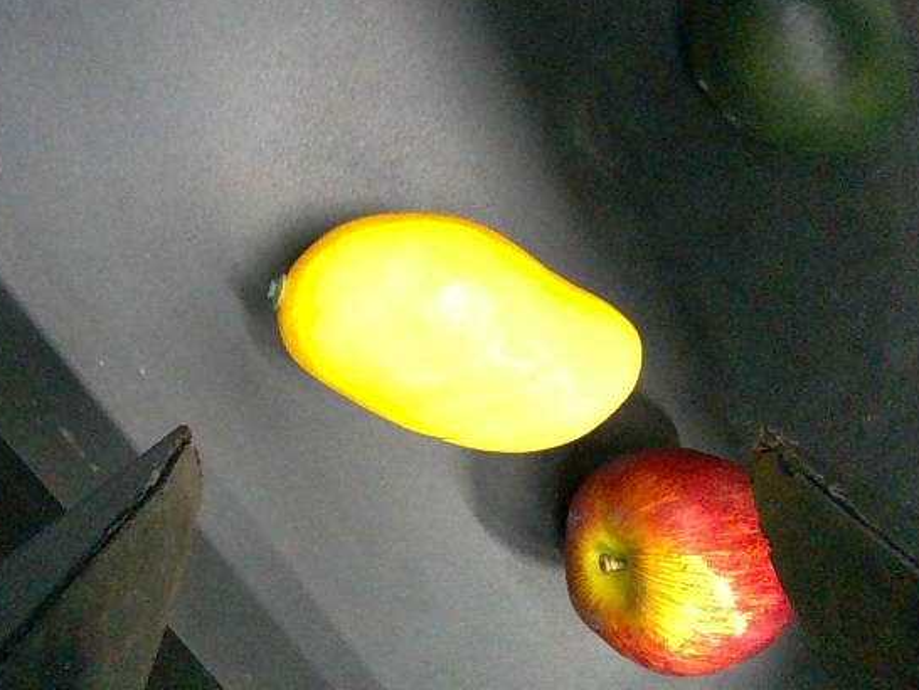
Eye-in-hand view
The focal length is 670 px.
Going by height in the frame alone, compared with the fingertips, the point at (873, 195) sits higher.
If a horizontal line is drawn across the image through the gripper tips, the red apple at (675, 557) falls below it.
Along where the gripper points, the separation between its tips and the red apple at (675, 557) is 2 inches.
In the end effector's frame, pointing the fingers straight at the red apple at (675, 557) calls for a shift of 3 inches to the right and 4 inches down.
